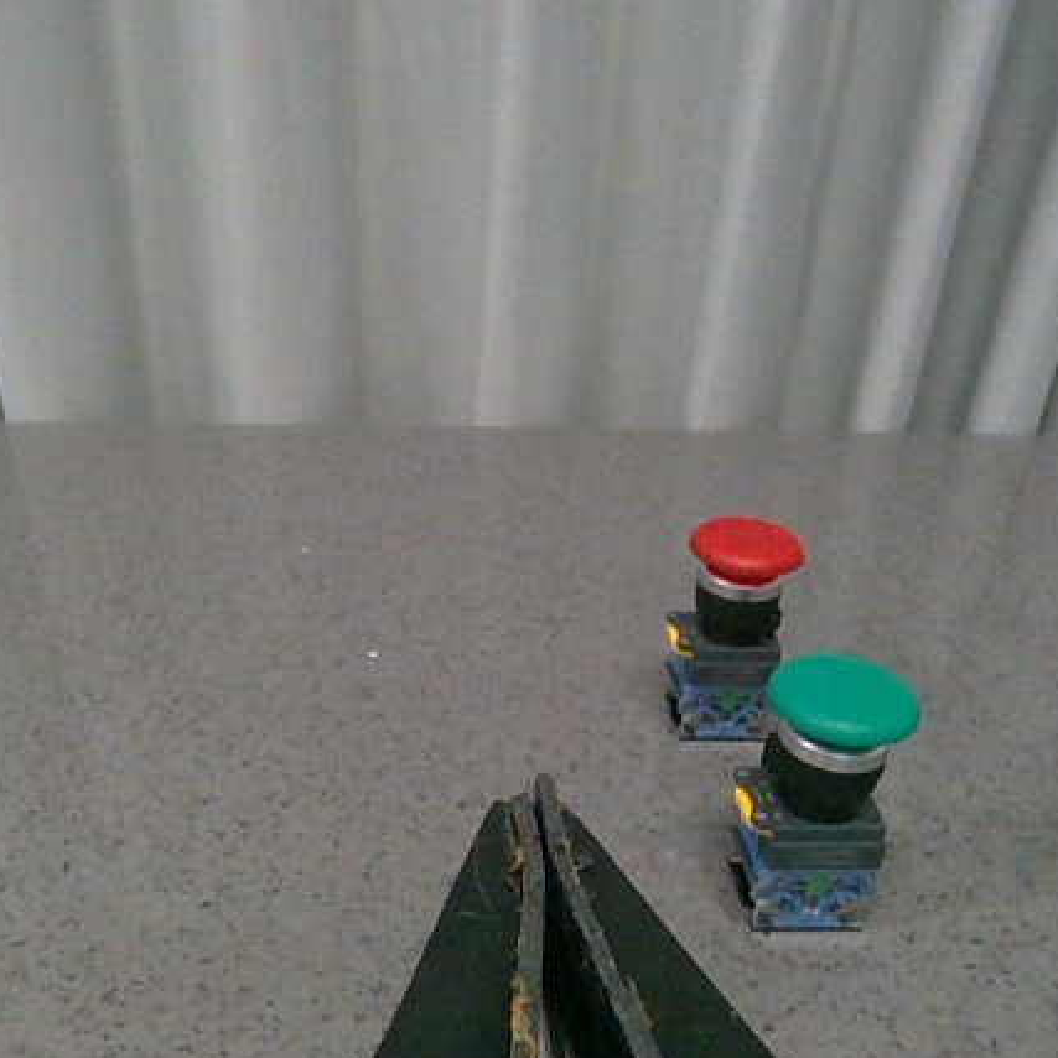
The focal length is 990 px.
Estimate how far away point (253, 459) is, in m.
0.634
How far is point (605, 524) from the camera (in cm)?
54.1
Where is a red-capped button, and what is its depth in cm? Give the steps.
Pixel: (749, 551)
Edge pixels: (692, 552), (804, 552)
Size in pixels = 804 - 692 = 112 px
True size ≈ 3.7 cm
Depth = focal length * true size / size in pixels = 990 * 3.7 / 112 = 32.7 cm
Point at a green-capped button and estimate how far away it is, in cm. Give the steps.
Pixel: (843, 699)
Edge pixels: (769, 702), (918, 702)
Size in pixels = 918 - 769 = 149 px
True size ≈ 3.8 cm
Depth = focal length * true size / size in pixels = 990 * 3.8 / 149 = 25.2 cm
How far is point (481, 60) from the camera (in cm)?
57.3
